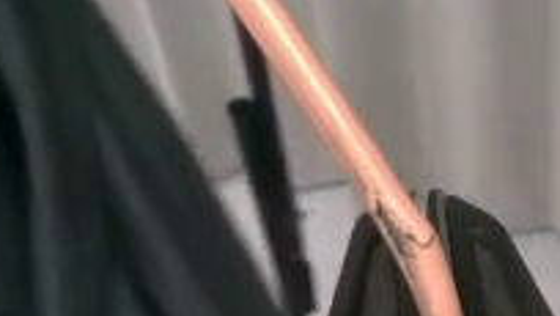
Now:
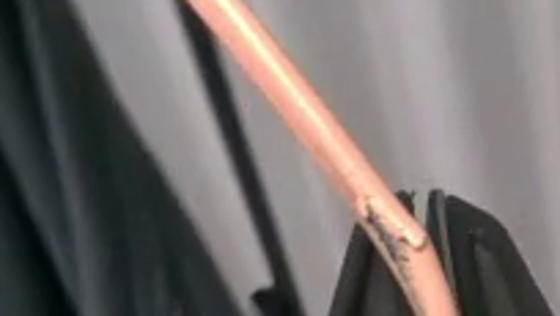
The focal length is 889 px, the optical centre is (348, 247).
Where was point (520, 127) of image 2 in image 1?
out of view
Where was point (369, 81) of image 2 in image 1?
out of view
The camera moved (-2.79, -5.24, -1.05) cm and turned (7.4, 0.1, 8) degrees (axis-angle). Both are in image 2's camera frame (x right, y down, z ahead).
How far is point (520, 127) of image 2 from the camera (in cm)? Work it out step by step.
In image 1: out of view, so can't triangulate
Depth by eye ~ 133.3 cm
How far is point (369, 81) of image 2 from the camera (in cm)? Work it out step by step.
In image 1: out of view, so can't triangulate
Depth by eye ~ 136.9 cm
